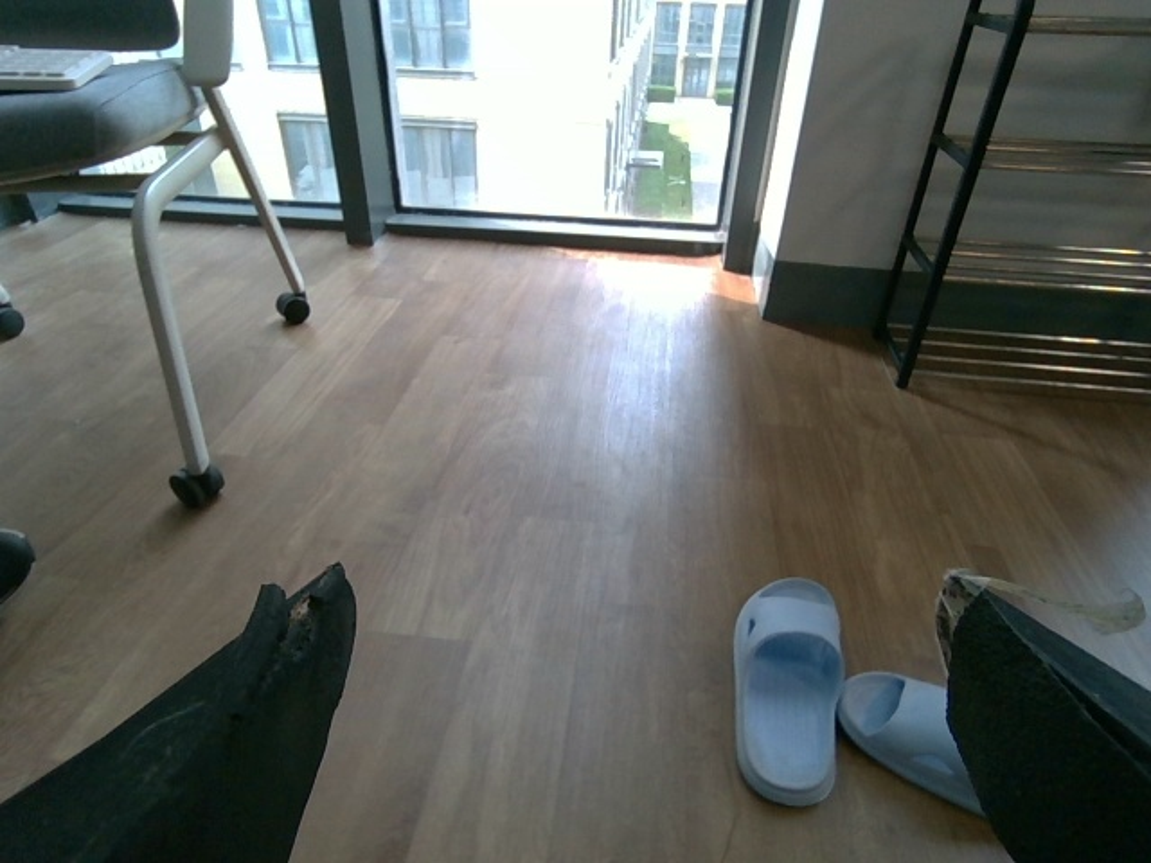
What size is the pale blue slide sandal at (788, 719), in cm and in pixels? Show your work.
True span ≈ 20.9 cm
Edges: (788, 579), (788, 804)
Span in pixels = 804 - 579 = 225 px
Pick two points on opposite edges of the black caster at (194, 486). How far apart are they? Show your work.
True span ≈ 5.5 cm
Edges: (178, 499), (217, 470)
Span in pixels = √((217 - 178)² + (499 - 470)²) = 49 px
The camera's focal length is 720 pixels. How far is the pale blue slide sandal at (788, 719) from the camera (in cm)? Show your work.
Depth = focal length × true span / span in pixels = 720 × 20.9 / 225 = 66.9 cm
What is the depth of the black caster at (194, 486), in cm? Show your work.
Depth = focal length × true span / span in pixels = 720 × 5.5 / 49 = 80.8 cm
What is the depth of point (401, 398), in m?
1.086
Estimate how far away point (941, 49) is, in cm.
106.8
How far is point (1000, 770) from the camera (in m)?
0.085
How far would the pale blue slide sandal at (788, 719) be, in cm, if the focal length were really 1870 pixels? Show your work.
Depth = focal length × true span / span in pixels = 1870 × 20.9 / 225 = 173.7 cm
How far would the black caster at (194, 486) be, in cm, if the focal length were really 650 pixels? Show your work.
Depth = focal length × true span / span in pixels = 650 × 5.5 / 49 = 73.0 cm
